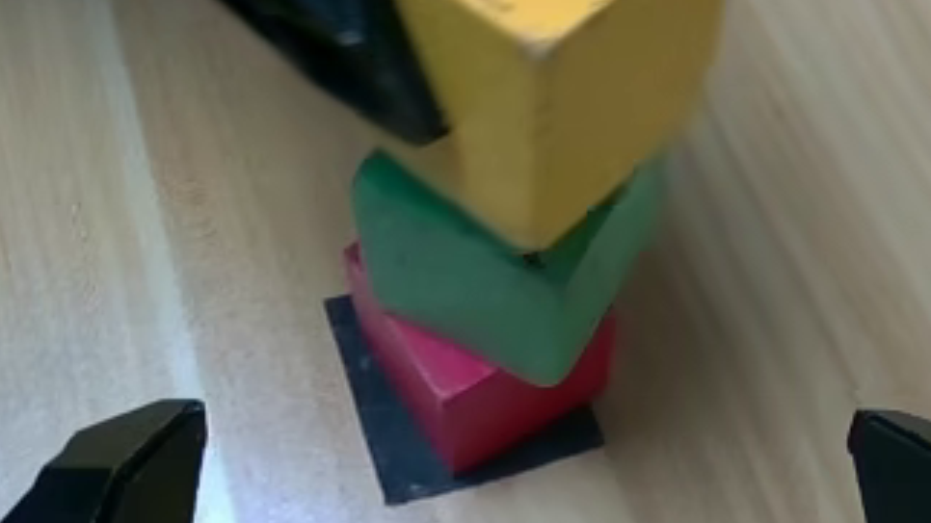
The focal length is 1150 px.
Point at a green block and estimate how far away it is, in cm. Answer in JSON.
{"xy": [521, 310], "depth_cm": 18.9}
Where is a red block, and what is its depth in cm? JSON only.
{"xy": [469, 405], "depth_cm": 22.0}
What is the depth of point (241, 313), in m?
0.266
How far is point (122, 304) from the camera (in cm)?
26.9
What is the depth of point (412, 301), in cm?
20.8
